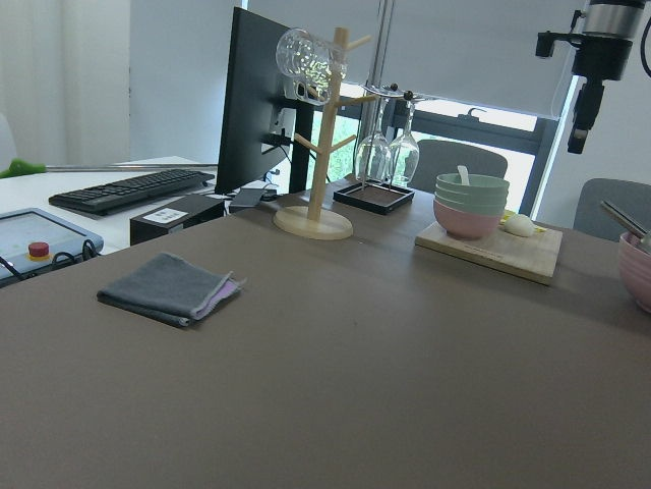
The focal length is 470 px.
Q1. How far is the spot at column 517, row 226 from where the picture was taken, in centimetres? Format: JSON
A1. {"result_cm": 96.4}

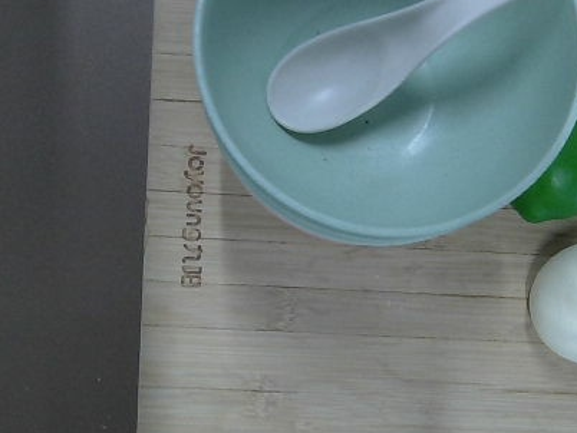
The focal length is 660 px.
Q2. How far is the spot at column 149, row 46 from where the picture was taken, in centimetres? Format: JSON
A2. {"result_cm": 34.6}

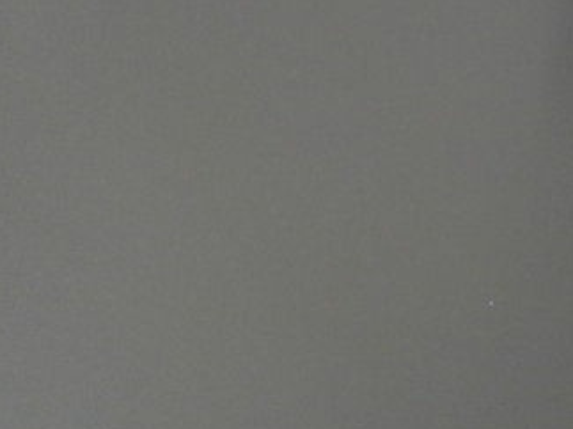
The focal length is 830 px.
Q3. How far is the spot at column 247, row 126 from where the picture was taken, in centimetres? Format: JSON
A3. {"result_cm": 33.5}

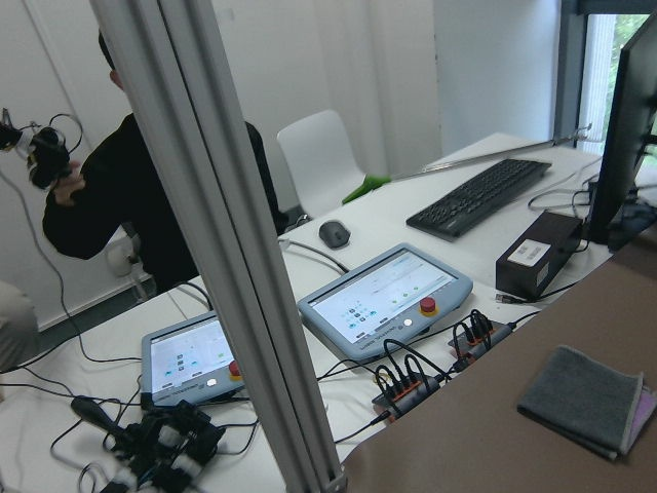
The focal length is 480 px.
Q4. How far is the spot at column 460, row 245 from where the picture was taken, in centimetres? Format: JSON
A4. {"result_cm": 108.9}

